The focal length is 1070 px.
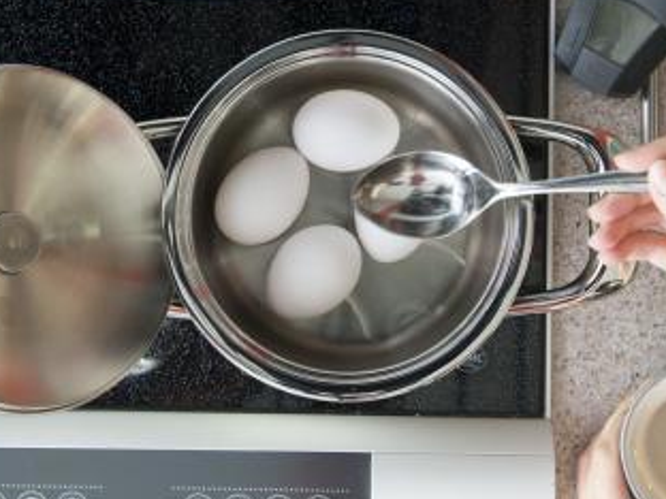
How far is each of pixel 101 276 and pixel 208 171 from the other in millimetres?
97

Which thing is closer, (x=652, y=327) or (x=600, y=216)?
(x=600, y=216)

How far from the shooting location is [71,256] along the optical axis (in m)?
0.64

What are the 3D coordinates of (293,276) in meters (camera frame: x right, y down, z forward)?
(-0.03, 0.02, 0.71)

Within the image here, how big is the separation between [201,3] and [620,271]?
342 millimetres

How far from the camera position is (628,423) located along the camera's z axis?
27.1 inches

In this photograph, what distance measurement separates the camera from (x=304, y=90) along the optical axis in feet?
2.30

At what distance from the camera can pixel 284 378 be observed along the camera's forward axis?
2.14ft

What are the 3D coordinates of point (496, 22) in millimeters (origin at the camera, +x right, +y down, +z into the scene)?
(116, -161, 751)

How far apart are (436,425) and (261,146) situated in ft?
0.75

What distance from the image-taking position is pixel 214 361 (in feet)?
2.48

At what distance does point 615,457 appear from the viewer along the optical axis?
707 millimetres

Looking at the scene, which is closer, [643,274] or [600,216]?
[600,216]

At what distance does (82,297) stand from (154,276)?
0.15ft

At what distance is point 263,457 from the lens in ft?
2.38

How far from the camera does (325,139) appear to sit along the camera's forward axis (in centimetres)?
70

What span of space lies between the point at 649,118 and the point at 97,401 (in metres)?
0.44

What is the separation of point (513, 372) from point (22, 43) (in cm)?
41

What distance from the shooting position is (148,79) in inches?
29.5

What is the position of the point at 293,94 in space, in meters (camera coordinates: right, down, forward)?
(-0.03, -0.10, 0.70)
